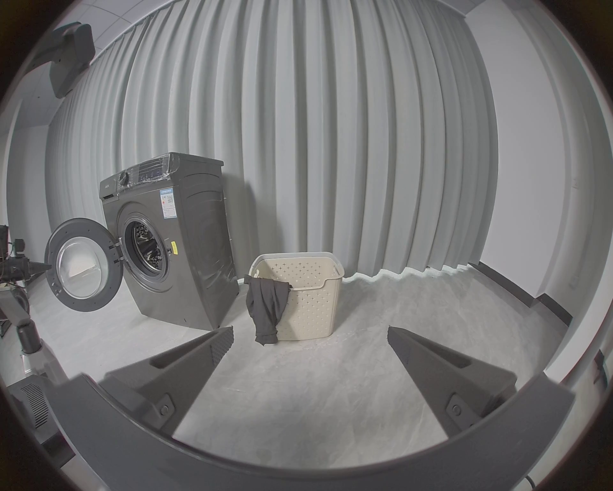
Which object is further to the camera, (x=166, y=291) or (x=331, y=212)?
(x=331, y=212)

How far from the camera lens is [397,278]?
1207mm

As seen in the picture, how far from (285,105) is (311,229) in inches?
32.02

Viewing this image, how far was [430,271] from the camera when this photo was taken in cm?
126.0

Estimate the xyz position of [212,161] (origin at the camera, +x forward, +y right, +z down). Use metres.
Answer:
(0.702, -0.470, -0.417)

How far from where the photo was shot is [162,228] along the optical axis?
53.1 cm

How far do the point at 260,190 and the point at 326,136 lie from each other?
521 mm

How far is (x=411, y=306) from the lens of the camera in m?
0.902

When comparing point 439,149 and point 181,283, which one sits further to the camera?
point 439,149

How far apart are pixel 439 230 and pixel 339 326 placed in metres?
1.096

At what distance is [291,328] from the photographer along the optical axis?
68.5 cm

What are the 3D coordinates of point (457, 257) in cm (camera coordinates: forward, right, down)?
(118.5, 138.4, 11.6)

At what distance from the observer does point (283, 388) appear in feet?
1.641

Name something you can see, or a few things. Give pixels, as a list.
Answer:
- dark skirting board (511, 287)

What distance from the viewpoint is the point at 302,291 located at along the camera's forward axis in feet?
2.021

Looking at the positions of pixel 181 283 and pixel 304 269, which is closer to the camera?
pixel 181 283

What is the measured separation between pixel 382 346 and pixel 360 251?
2.237ft

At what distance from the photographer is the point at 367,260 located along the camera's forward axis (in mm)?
1193
